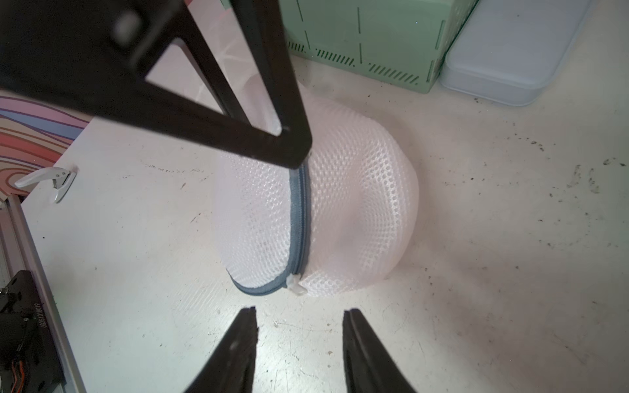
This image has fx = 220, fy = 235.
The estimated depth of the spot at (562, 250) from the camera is 7 in.
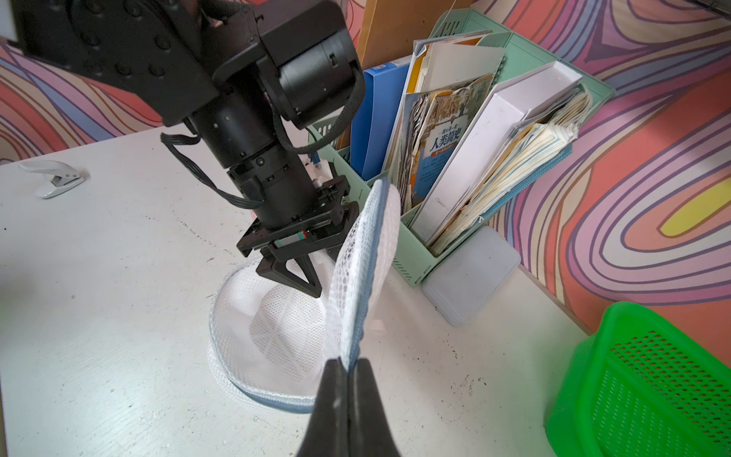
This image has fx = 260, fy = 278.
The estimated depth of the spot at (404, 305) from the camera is 17 in.
